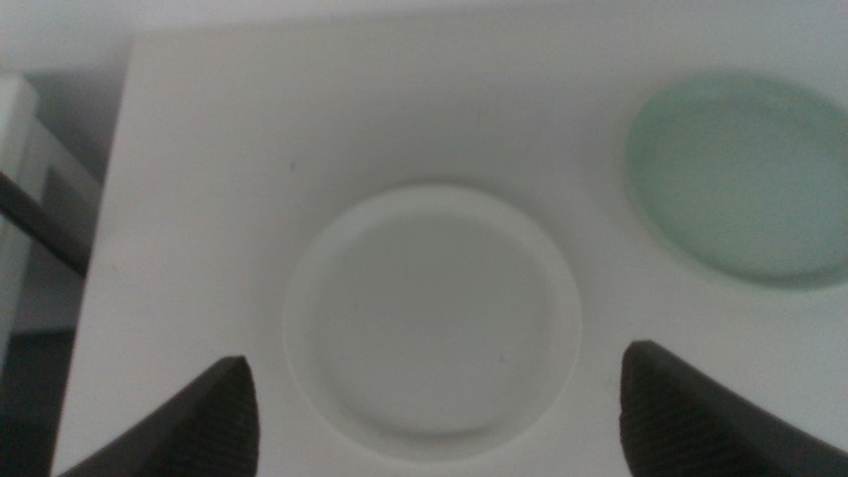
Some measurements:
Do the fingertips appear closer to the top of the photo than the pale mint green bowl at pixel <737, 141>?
No.
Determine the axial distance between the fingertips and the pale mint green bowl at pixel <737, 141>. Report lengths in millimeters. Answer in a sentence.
Measured along the approach axis, the fingertips are short of the pale mint green bowl at pixel <737, 141> by 332 millimeters.
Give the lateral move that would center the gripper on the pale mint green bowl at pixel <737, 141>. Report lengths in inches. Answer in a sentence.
To line the gripper up with the pale mint green bowl at pixel <737, 141>, it needs to move 8.9 inches to the right.
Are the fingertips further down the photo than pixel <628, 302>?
Yes.
